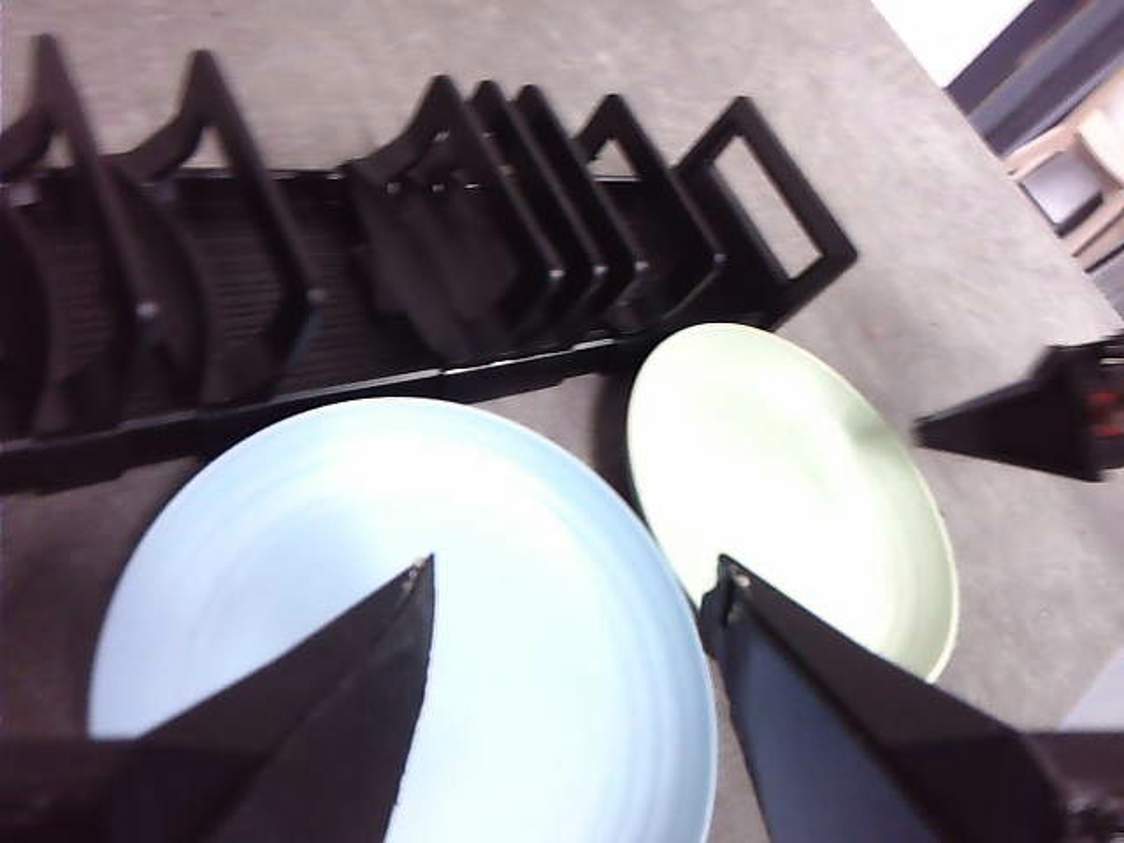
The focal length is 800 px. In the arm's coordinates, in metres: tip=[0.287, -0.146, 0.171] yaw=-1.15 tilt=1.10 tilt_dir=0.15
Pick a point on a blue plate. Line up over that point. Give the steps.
Blue plate: pixel (510, 598)
Where the gripper would land: (322, 832)
Offset right in the picture ~ 0.054 m
Offset up in the picture ~ 0.086 m
Picture right, in the arm's axes = (cos(yaw), sin(yaw)) = (cos(-1.15), sin(-1.15)) = (0.408, -0.913)
Picture up, in the arm's axes = (-sin(yaw), cos(yaw)) = (0.913, 0.408)
Move = offset right * picture right + offset up * picture up = 0.054 * (0.408, -0.913) + 0.086 * (0.913, 0.408) = (0.101, -0.014) m
New position = tip + move = (0.287, -0.146) + (0.101, -0.014) = (0.388, -0.160) m
Distance to move = sqrt(0.101**2 + (-0.014)**2) = 0.102 m
Lined up to begin with (within 0.02 m)? 0.102 >= 0.02, so no
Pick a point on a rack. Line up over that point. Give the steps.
Rack: pixel (406, 264)
Where the gripper would land: (322, 832)
Offset right in the picture ~ -0.014 m (measured in the arm's xy plane; from this camera angle, the point appears right of the landing spot)
Offset up in the picture ~ 0.212 m
Picture right, in the arm's axes = (cos(yaw), sin(yaw)) = (cos(-1.15), sin(-1.15)) = (0.408, -0.913)
Picture up, in the arm's axes = (-sin(yaw), cos(yaw)) = (0.913, 0.408)
Move = offset right * picture right + offset up * picture up = -0.014 * (0.408, -0.913) + 0.212 * (0.913, 0.408) = (0.188, 0.099) m
New position = tip + move = (0.287, -0.146) + (0.188, 0.099) = (0.475, -0.047) m
Distance to move = sqrt(0.188**2 + 0.099**2) = 0.212 m
Lined up to begin with (within 0.02 m)? 0.212 >= 0.02, so no
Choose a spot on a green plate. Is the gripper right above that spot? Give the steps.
Green plate: pixel (791, 476)
Where the gripper would land: (322, 832)
Offset right in the picture ~ 0.212 m
Offset up in the picture ~ 0.191 m
Picture right, in the arm's axes = (cos(yaw), sin(yaw)) = (cos(-1.15), sin(-1.15)) = (0.408, -0.913)
Picture up, in the arm's axes = (-sin(yaw), cos(yaw)) = (0.913, 0.408)
Move = offset right * picture right + offset up * picture up = 0.212 * (0.408, -0.913) + 0.191 * (0.913, 0.408) = (0.261, -0.116) m
New position = tip + move = (0.287, -0.146) + (0.261, -0.116) = (0.548, -0.262) m
Distance to move = sqrt(0.261**2 + (-0.116)**2) = 0.286 m
Lined up (within 0.02 m)? 0.286 >= 0.02, so no
